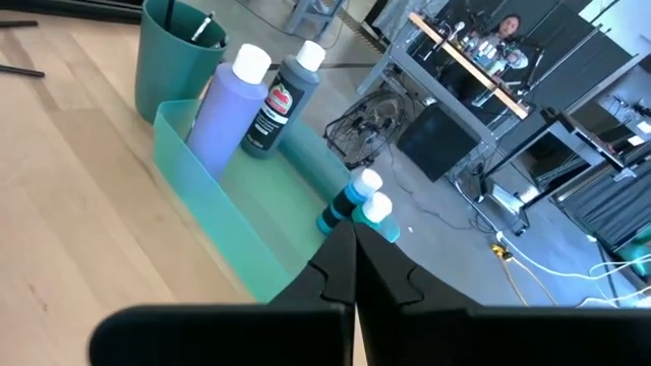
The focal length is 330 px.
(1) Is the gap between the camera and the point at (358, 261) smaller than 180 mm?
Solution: yep
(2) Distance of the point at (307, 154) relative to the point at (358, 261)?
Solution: 379 mm
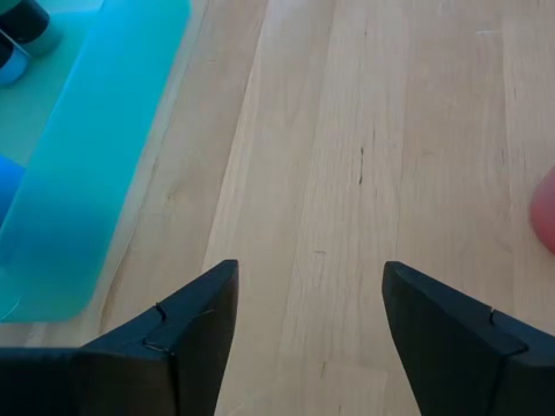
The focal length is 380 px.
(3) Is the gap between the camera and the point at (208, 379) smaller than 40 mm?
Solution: nope
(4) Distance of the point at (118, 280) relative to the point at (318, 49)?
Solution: 177 mm
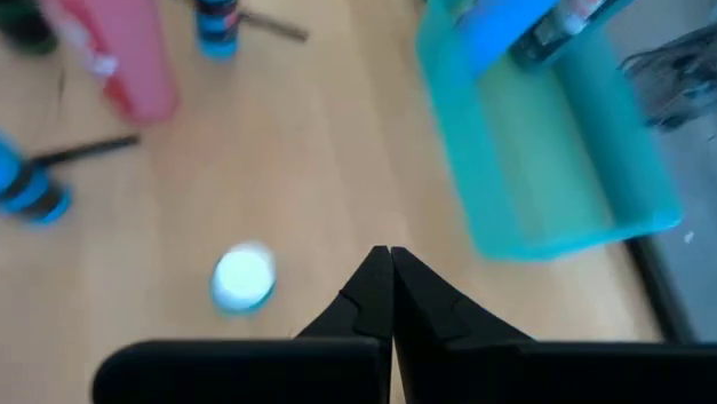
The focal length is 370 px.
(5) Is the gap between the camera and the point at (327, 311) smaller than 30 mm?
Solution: nope
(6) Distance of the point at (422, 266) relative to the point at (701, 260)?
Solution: 2162 mm
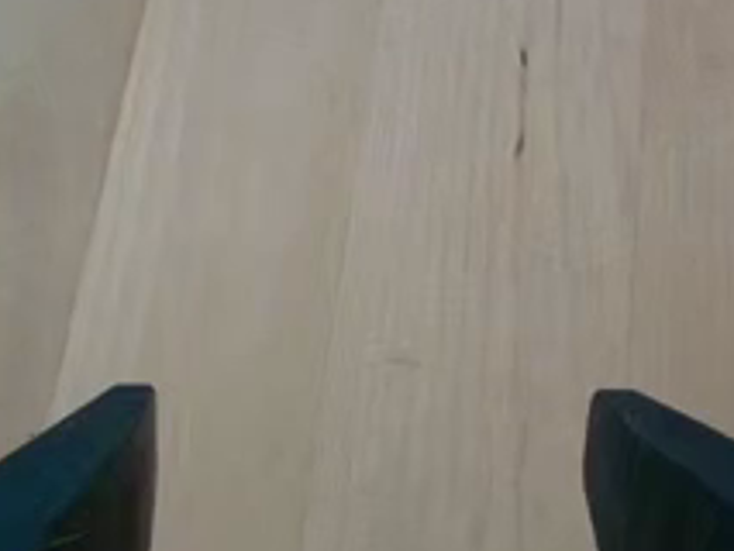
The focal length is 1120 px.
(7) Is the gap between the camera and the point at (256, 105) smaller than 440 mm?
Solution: yep
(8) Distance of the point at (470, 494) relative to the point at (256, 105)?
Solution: 79 mm
